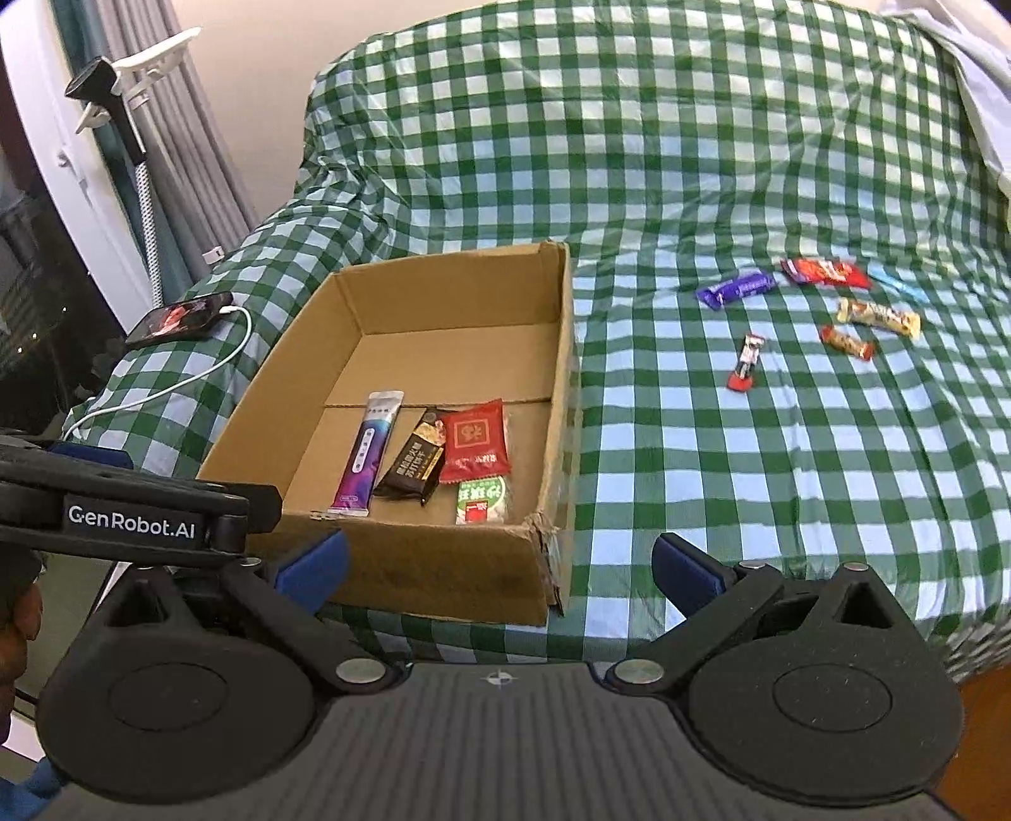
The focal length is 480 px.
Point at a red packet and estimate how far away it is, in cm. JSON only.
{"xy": [474, 442], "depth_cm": 38.3}
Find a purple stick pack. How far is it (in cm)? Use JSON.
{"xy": [366, 452], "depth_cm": 44.4}
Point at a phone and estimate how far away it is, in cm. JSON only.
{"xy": [180, 317], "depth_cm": 46.9}
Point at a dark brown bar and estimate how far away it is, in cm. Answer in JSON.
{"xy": [414, 464], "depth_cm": 41.3}
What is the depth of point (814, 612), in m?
0.065
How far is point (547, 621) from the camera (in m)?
0.342
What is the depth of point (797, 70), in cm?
48.7
